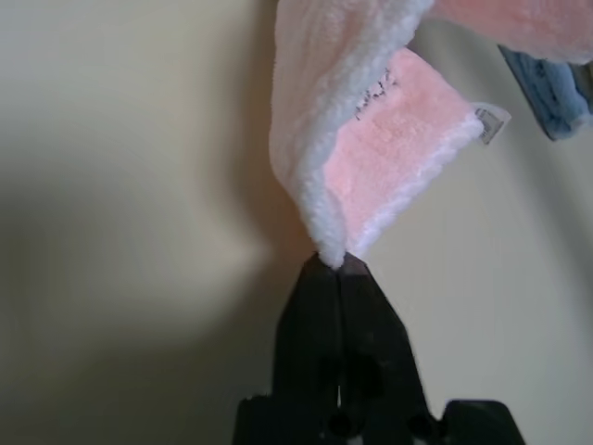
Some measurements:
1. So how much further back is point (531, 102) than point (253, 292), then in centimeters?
approx. 23.6 cm
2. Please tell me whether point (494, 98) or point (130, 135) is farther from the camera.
point (494, 98)
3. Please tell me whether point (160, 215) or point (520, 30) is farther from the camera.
point (520, 30)
